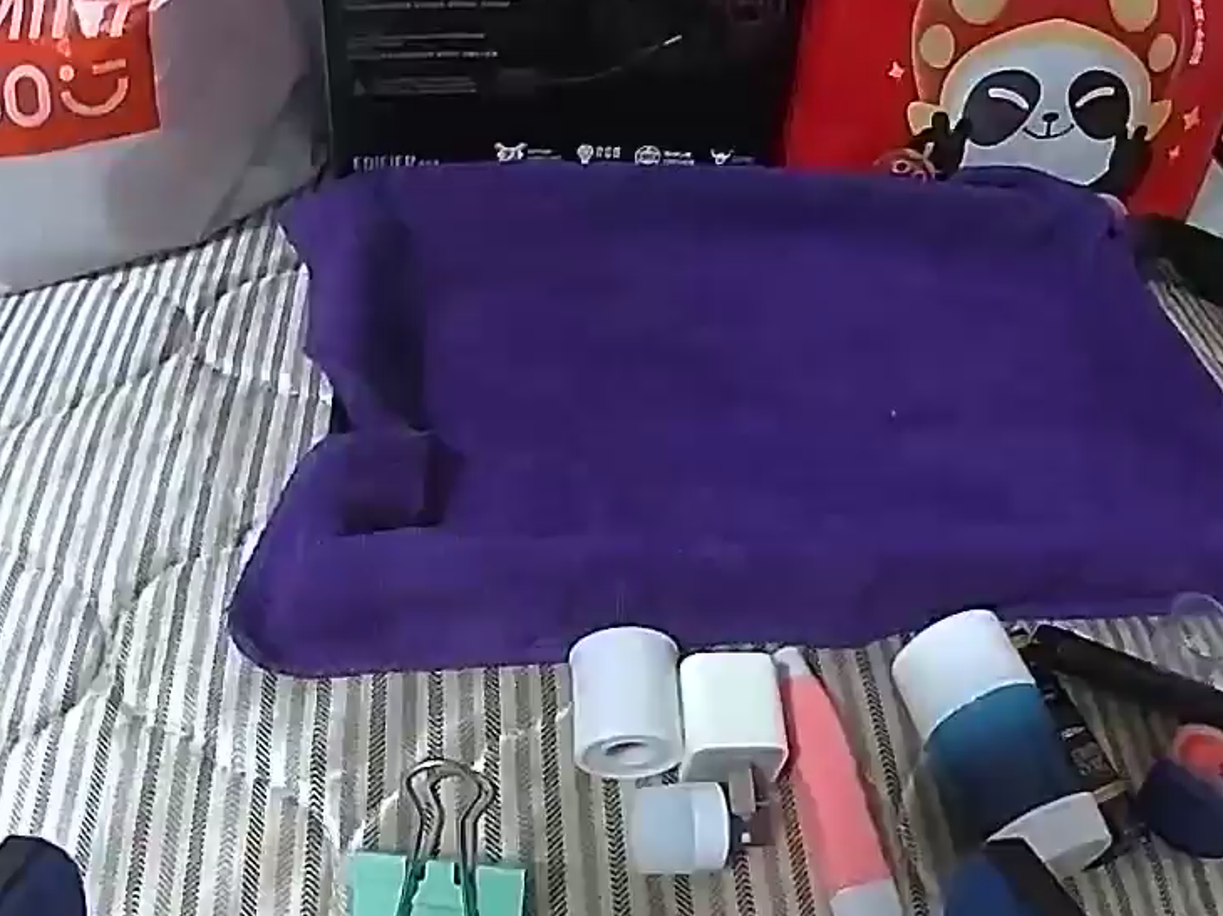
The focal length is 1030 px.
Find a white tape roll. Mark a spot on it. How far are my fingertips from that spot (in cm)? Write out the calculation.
Where the fingertips would meet: at (515, 819), depth ≈ 13.1 cm
White tape roll: at (622, 670), depth ≈ 26.2 cm
Forward = object depth − fingertip depth = 26.2 − 13.1 = 13.1 cm
Right of the fingertips ≈ 2.7 cm
Down from the fingertips ≈ -0.4 cm
Straight-line distance = √(forward² + right² + down²) = √(13.1² + 2.7² + (-0.4)²) = 13.4 cm
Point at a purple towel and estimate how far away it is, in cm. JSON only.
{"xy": [716, 406], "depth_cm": 35.7}
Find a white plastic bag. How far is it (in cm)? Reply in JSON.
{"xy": [46, 49], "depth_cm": 31.0}
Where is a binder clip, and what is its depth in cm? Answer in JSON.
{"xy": [436, 905], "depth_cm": 23.5}
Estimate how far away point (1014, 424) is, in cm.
35.7
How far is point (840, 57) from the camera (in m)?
0.394
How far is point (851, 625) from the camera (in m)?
0.290
